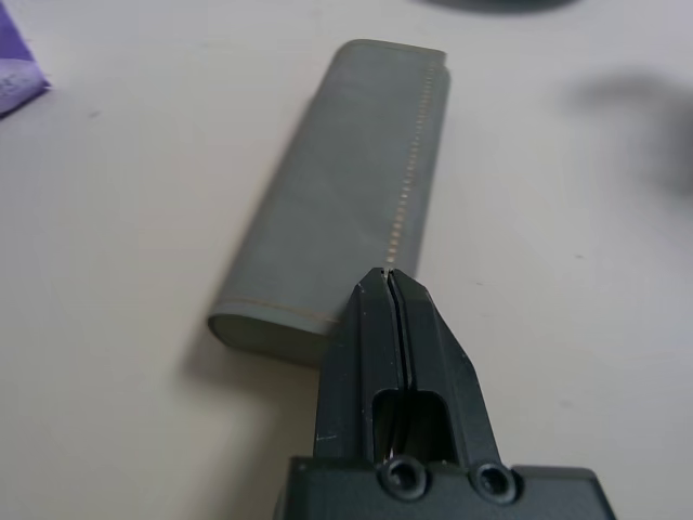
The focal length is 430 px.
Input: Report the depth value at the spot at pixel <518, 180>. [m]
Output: The spot at pixel <518, 180> sits about 0.196 m away.
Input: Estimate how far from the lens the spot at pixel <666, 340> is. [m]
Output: That's 0.154 m.
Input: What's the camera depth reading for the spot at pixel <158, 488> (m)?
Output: 0.118 m.
